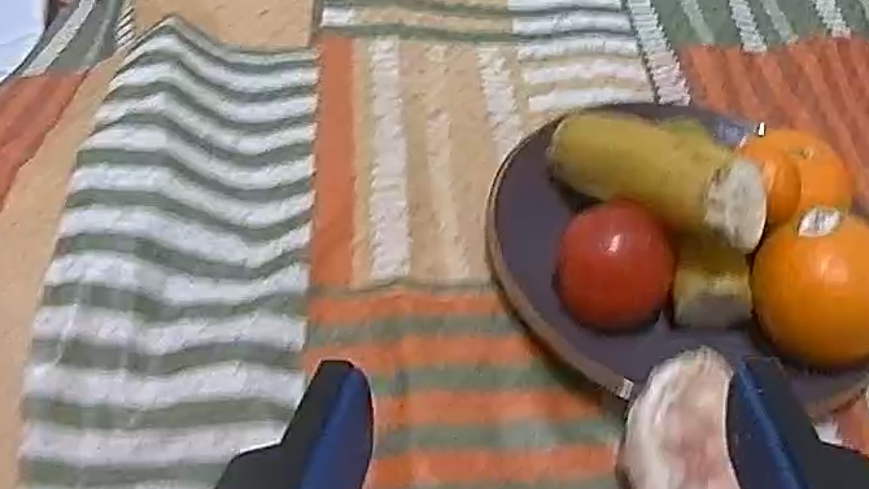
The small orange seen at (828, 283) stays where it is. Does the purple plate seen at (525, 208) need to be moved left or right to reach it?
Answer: right
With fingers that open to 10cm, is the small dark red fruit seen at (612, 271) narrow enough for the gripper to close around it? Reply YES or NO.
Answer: YES
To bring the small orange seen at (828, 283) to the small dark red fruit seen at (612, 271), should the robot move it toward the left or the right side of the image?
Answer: left
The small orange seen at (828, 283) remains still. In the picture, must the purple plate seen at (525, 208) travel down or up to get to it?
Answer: down
